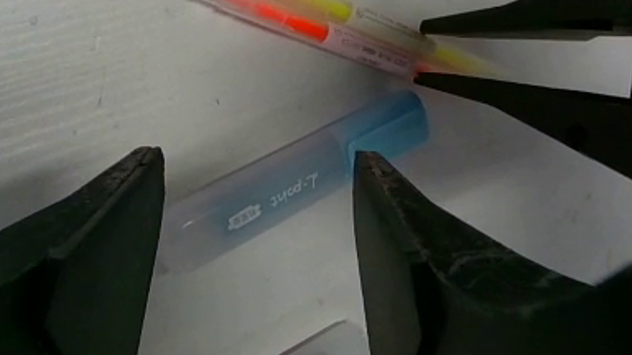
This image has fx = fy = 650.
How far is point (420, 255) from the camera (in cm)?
8.5
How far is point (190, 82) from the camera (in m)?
0.213
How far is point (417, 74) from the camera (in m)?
0.269
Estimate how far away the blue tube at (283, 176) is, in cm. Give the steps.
True size: about 2.3 cm
Endpoints: (271, 153), (302, 209)
Apparent size = sqrt((302 - 271)^2 + (209 - 153)^2) = 64 px
Distance = focal length * true size / apparent size = 650 * 2.3 / 64 = 23.4 cm
